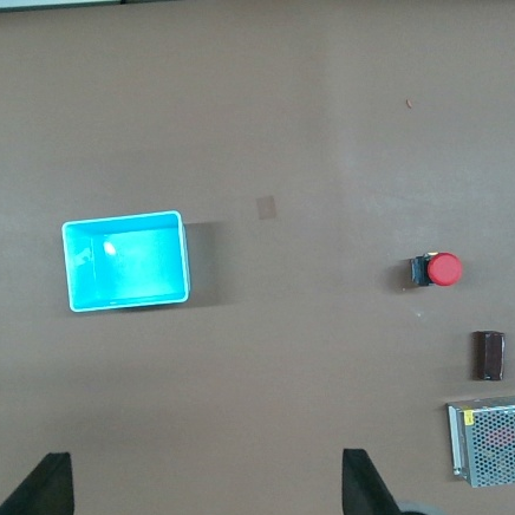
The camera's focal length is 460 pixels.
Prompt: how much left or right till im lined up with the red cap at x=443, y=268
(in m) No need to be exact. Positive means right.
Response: 0.25

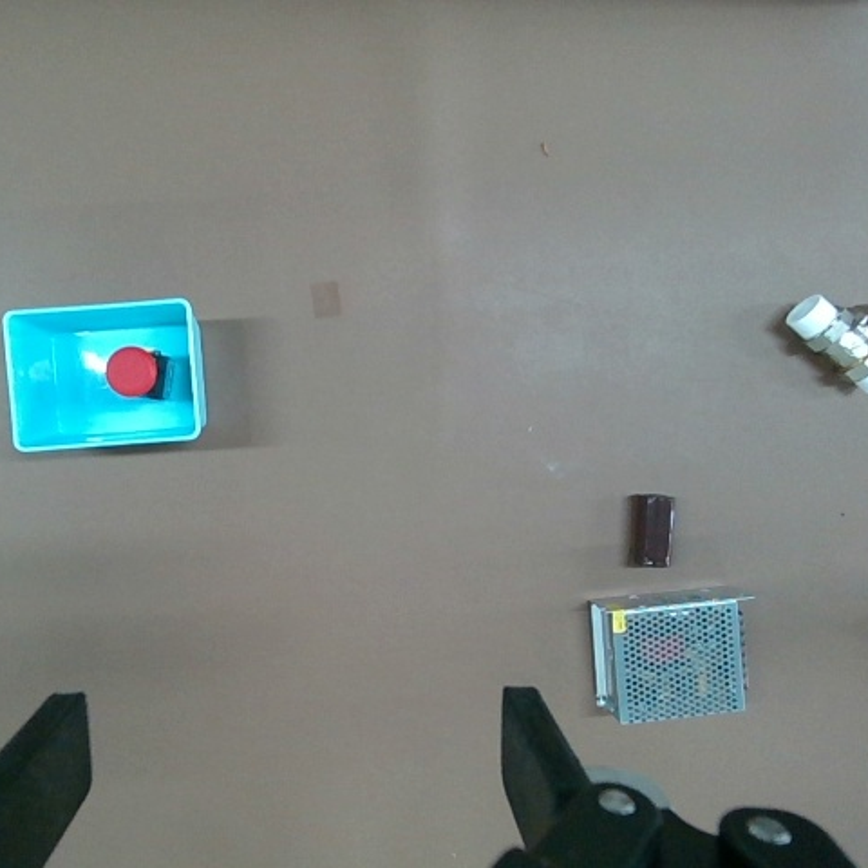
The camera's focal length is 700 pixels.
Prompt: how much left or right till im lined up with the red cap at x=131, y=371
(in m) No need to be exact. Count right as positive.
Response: -0.15

